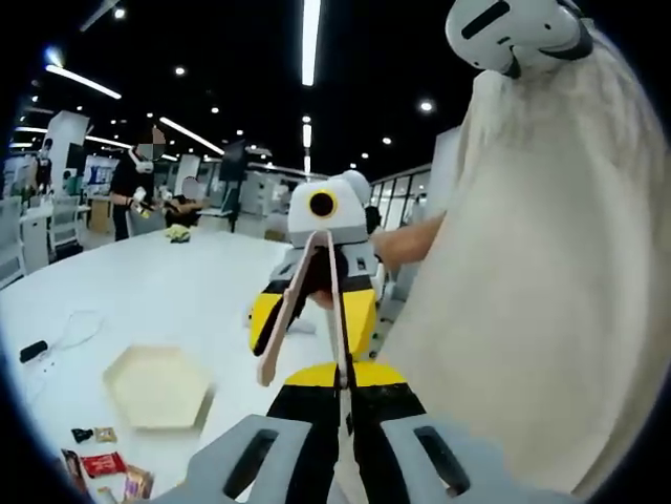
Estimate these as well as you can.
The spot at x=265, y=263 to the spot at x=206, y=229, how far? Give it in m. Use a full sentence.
The 3D distance between the spot at x=265, y=263 and the spot at x=206, y=229 comes to 0.899 m.
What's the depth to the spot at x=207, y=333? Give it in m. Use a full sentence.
The spot at x=207, y=333 sits 0.448 m from the camera.
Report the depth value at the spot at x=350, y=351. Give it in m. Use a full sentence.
Looking through the camera, the spot at x=350, y=351 is about 0.109 m away.
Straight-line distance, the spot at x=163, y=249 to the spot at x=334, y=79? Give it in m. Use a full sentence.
The 3D distance between the spot at x=163, y=249 and the spot at x=334, y=79 comes to 2.939 m.
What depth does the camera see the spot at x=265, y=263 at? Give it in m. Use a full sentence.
From where the picture was taken, the spot at x=265, y=263 is about 1.115 m away.
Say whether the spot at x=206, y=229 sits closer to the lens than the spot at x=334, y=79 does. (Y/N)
Y
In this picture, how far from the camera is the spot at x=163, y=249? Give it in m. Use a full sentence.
From the viewpoint of this photo, the spot at x=163, y=249 is 0.881 m away.
